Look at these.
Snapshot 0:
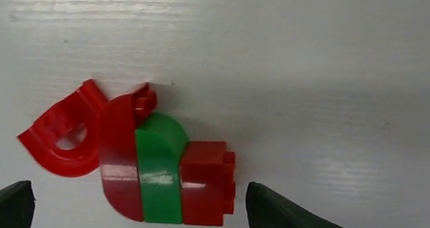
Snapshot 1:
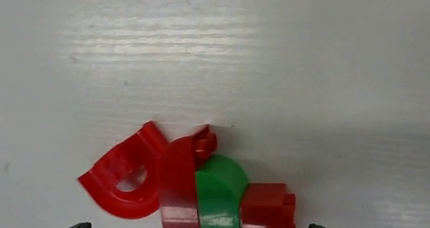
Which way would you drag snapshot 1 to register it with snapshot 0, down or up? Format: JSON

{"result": "up"}

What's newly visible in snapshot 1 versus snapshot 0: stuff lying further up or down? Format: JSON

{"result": "up"}

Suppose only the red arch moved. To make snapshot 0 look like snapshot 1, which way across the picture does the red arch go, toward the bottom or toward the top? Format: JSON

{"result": "toward the bottom"}

